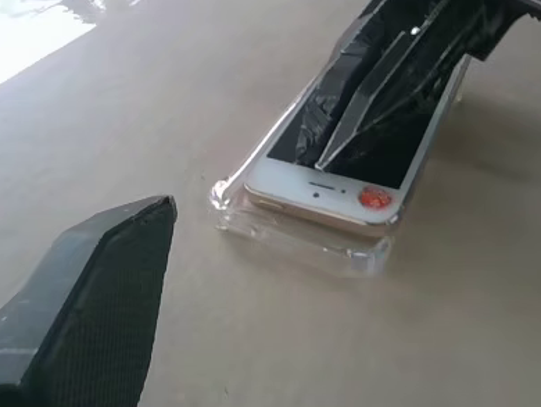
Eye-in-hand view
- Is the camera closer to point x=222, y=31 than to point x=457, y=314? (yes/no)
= no
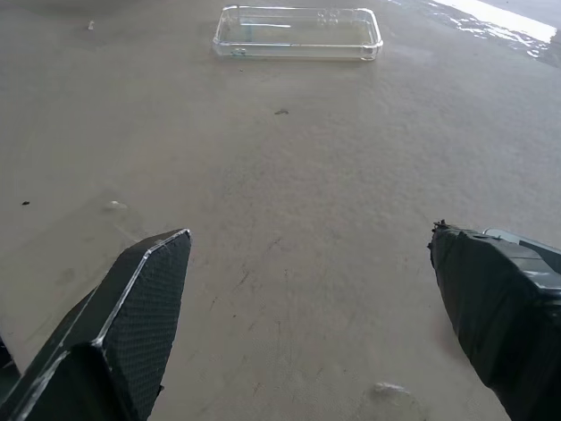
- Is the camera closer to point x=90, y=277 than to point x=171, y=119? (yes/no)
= yes
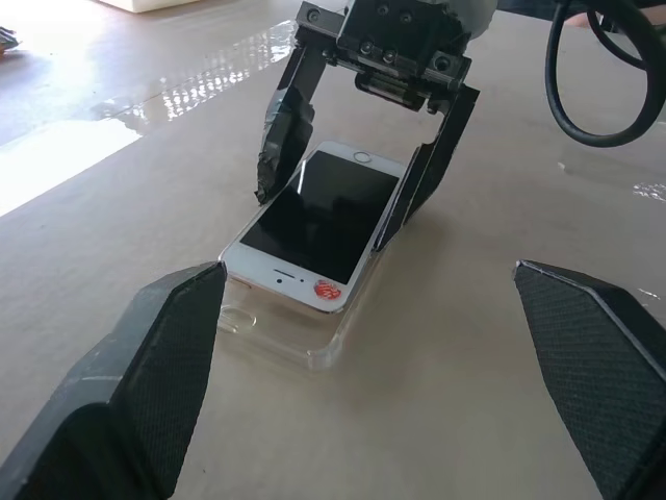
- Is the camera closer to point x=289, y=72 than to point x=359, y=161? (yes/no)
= yes
